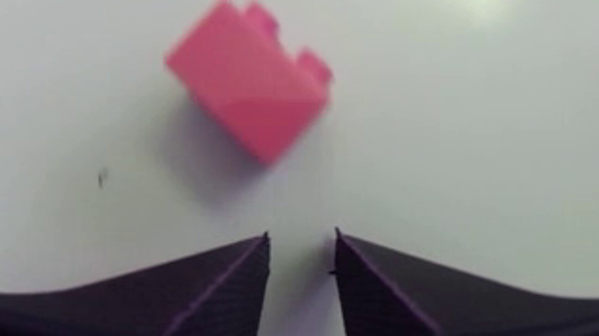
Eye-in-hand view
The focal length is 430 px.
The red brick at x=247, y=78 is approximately 21 millimeters in width.
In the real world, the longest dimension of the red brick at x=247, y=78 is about 32 millimeters.
